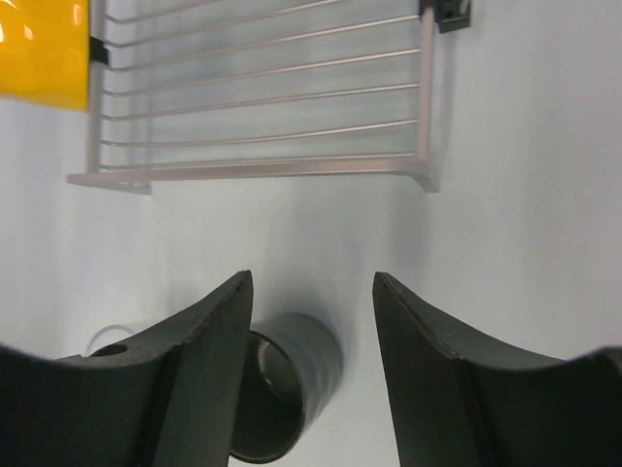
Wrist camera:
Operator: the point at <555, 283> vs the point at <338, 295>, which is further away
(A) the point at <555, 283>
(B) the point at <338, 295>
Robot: (B) the point at <338, 295>
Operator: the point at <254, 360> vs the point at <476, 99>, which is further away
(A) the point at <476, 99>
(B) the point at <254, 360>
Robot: (B) the point at <254, 360>
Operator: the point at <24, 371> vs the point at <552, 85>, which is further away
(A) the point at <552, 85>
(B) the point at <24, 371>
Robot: (A) the point at <552, 85>
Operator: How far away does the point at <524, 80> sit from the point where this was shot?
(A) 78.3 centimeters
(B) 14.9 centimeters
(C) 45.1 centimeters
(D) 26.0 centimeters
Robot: (D) 26.0 centimeters
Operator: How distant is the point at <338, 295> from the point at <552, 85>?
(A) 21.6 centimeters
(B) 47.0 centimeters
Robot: (A) 21.6 centimeters
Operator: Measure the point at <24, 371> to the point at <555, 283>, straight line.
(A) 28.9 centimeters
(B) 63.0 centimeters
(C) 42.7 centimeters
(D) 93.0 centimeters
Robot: (A) 28.9 centimeters
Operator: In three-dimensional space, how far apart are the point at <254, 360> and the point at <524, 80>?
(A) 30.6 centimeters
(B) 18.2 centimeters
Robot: (A) 30.6 centimeters
